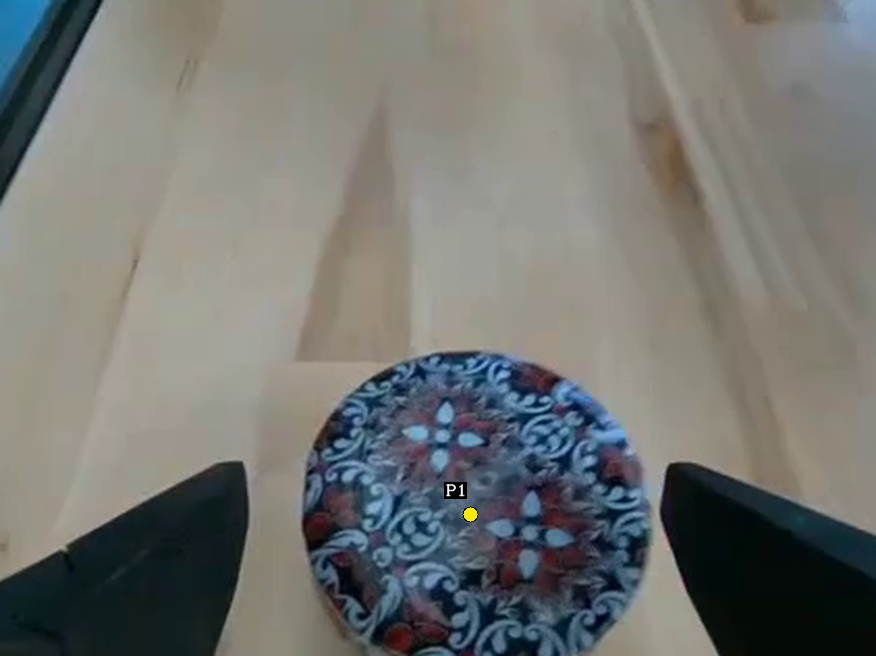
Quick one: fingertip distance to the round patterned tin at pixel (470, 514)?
approx. 4mm

